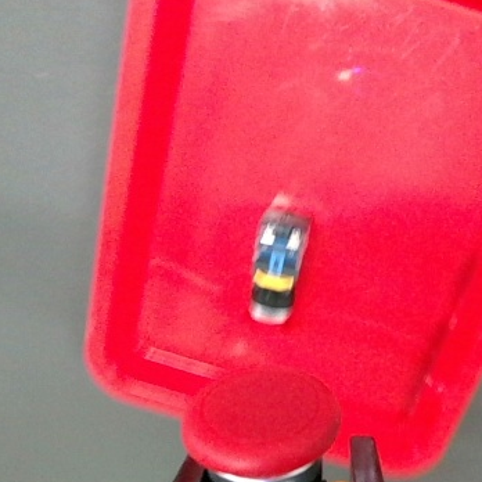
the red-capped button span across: 1.4 inches.
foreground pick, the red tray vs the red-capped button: The red-capped button.
